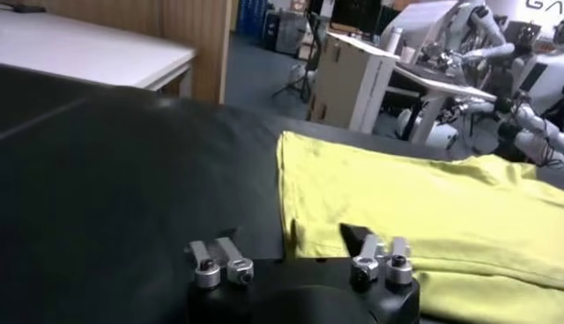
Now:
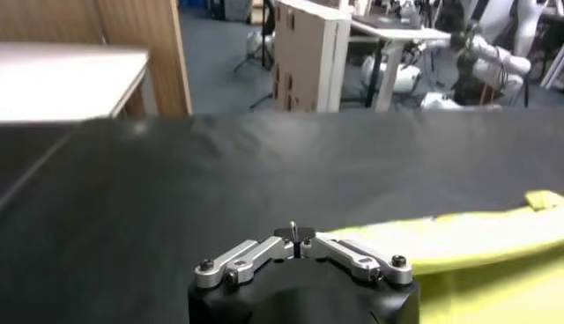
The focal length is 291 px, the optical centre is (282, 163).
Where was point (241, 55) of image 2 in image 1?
[281, 84]
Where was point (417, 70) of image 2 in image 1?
[454, 131]
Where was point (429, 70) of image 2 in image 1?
[467, 135]
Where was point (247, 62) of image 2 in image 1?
[286, 91]
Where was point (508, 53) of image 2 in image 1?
[557, 128]
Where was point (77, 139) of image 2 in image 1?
[104, 99]
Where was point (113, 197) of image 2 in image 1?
[118, 153]
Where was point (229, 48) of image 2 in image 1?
[272, 75]
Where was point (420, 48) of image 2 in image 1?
[461, 108]
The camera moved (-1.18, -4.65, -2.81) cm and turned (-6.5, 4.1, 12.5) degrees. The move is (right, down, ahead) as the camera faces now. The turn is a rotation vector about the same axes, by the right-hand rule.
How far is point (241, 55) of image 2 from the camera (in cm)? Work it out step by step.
Match in image 1: (281, 84)
Lens distortion: small
Without the rotation = (281, 84) rotated by (6.5, -4.1, -12.5) degrees = (238, 52)
Disparity in x = 238 - 241 = -3 px, too small to triangulate
Estimated depth ~ 367.3 cm
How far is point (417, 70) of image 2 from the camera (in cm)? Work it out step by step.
Match in image 1: (454, 131)
Lens distortion: small
Without the rotation = (454, 131) rotated by (6.5, -4.1, -12.5) degrees = (417, 65)
Disparity in y = 65 - 70 = -5 px, too small to triangulate
Estimated depth ~ 293.6 cm
